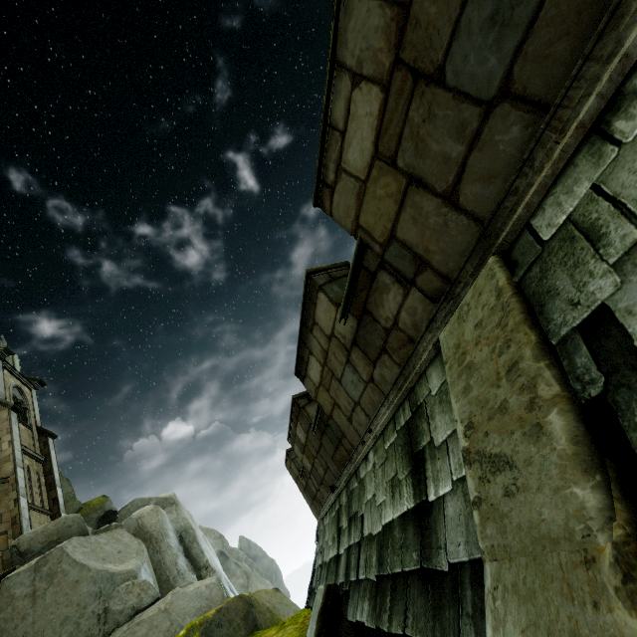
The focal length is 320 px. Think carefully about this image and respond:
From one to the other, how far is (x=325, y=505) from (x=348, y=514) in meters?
3.28

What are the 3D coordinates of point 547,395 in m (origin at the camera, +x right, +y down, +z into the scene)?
(0.91, 0.31, 1.26)

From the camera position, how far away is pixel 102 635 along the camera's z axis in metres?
11.5

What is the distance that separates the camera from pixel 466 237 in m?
2.17

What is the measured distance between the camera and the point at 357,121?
259cm

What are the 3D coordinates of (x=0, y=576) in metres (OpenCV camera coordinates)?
(-12.75, 10.35, 12.77)

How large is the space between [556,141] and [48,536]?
21.3 metres

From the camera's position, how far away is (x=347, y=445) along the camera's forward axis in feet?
17.5

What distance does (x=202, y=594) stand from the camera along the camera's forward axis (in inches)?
498

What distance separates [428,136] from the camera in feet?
6.98

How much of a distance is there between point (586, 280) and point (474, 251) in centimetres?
93

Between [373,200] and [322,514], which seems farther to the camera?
[322,514]

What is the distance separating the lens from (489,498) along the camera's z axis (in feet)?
5.02

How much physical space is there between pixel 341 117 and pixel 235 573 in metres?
73.5

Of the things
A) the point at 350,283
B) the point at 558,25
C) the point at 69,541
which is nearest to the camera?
the point at 558,25

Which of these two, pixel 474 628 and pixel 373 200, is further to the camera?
pixel 373 200

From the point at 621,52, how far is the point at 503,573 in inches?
82.0

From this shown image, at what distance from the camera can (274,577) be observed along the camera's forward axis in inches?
2564

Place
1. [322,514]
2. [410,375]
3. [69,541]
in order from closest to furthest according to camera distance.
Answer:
[410,375], [322,514], [69,541]

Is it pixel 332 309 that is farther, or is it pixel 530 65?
pixel 332 309

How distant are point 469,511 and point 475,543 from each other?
0.16 m

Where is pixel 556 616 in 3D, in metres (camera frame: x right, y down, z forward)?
(0.78, 0.97, 1.04)

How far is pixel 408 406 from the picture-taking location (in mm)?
2924
